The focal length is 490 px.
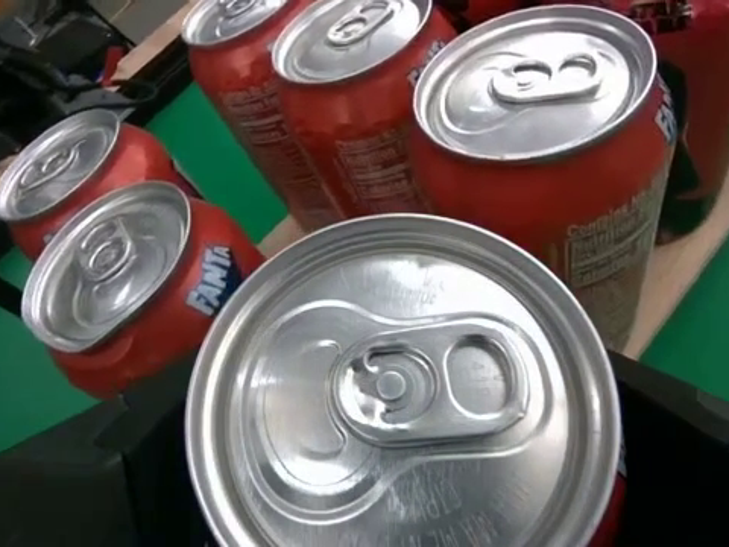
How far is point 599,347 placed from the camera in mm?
63

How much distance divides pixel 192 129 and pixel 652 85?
0.45 m

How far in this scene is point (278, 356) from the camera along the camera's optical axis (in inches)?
2.63

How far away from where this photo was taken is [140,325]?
0.12 meters

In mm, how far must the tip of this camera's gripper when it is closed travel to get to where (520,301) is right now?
46

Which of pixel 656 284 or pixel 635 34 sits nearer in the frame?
pixel 635 34

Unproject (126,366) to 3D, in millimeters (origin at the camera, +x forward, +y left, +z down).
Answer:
(122, 59, 23)

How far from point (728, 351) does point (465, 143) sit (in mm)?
179

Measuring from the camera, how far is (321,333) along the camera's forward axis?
68 millimetres

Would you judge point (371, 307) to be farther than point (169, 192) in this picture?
No

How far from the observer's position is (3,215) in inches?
6.38

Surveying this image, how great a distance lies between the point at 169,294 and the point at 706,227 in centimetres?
21.3

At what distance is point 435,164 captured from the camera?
4.68 inches

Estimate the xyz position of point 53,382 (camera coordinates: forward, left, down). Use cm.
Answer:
(35.3, 22.6, 7.9)

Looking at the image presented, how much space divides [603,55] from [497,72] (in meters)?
0.02

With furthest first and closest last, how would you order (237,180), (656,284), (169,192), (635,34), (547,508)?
(237,180) > (656,284) > (169,192) > (635,34) > (547,508)

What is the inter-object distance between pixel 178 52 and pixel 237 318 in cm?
58.0

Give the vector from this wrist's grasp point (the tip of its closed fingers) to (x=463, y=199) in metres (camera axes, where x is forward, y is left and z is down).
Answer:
(0.007, -0.014, -0.035)

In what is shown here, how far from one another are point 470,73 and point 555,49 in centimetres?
2.1

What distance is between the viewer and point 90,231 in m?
0.14

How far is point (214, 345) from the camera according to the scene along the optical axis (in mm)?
67

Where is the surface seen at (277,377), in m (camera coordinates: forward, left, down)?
(0.066, 0.012, 0.014)

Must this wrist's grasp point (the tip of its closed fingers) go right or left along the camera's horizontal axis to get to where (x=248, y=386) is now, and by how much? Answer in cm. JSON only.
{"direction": "left", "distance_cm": 2.4}

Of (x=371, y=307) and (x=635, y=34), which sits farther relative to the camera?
(x=635, y=34)

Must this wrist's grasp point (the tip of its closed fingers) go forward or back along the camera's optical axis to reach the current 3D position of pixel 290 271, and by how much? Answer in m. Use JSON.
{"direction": "back", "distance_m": 0.038}

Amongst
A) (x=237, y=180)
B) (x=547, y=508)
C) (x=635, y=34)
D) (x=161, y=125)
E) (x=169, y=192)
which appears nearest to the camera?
(x=547, y=508)

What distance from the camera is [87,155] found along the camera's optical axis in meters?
0.17
